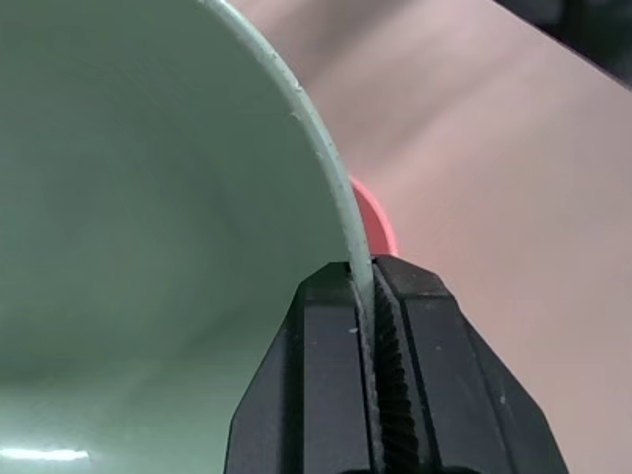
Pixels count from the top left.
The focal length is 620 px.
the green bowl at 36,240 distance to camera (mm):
134
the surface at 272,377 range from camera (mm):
68
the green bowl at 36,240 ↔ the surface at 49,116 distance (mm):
31
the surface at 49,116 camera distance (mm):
118
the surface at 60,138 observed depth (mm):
120
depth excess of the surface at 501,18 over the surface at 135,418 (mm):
184
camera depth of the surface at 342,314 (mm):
74
